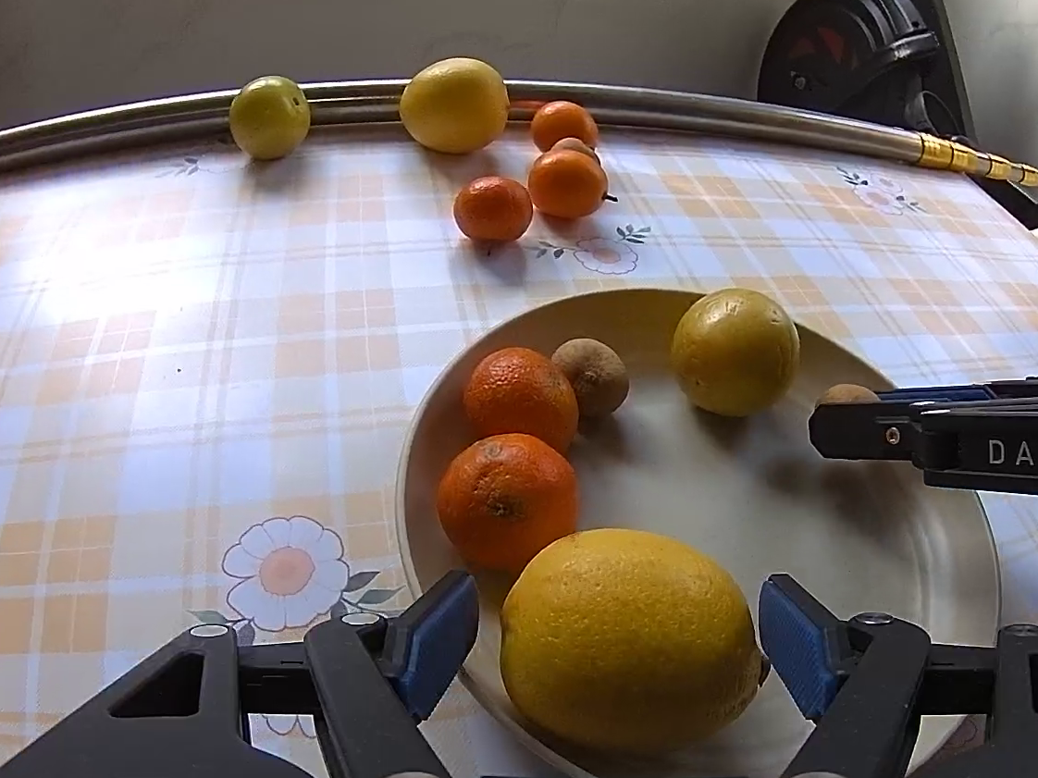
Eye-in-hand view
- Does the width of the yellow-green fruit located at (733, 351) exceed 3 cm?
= yes
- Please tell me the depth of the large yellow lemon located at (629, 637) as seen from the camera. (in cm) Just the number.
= 12.1
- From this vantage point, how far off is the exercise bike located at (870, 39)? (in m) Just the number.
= 1.058
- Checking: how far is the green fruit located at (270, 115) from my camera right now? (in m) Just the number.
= 0.311
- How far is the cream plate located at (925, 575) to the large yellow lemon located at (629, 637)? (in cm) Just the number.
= 14.8
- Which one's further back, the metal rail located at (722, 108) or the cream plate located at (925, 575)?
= metal rail
